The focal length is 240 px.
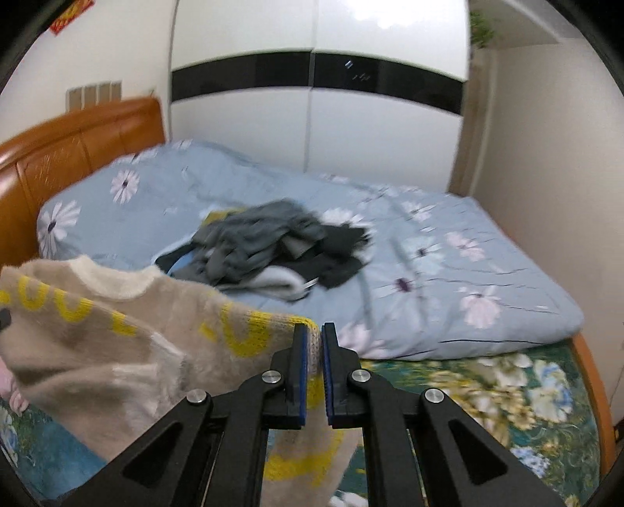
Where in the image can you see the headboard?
[78, 144]

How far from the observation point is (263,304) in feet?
1.555

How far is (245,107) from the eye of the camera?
1.186 metres

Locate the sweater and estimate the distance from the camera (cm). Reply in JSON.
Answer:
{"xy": [117, 343], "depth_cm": 16.2}

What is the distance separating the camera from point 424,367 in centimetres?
40.9

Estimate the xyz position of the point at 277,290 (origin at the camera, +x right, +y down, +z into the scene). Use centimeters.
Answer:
(-6.8, 5.0, 48.1)

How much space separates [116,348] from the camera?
0.531ft

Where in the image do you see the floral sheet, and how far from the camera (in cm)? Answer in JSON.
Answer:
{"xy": [488, 394], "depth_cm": 33.7}

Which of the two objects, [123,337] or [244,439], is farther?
[123,337]

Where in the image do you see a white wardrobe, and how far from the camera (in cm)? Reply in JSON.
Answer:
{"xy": [312, 129], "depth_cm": 123.0}

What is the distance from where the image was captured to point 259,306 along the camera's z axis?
1.543 feet

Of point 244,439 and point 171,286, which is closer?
point 244,439

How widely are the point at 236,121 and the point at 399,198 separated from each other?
1082 millimetres

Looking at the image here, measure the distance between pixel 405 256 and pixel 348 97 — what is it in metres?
1.024

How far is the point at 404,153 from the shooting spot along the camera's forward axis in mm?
1209

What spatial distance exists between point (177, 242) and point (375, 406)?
2.318 ft

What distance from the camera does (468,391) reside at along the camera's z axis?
1.156 feet

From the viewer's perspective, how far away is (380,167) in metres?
1.286

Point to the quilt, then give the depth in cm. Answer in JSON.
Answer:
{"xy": [449, 281], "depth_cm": 53.7}

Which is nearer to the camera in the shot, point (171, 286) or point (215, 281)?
point (171, 286)

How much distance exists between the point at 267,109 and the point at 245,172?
0.491 meters

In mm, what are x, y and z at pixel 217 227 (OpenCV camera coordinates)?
(-212, -86, 505)
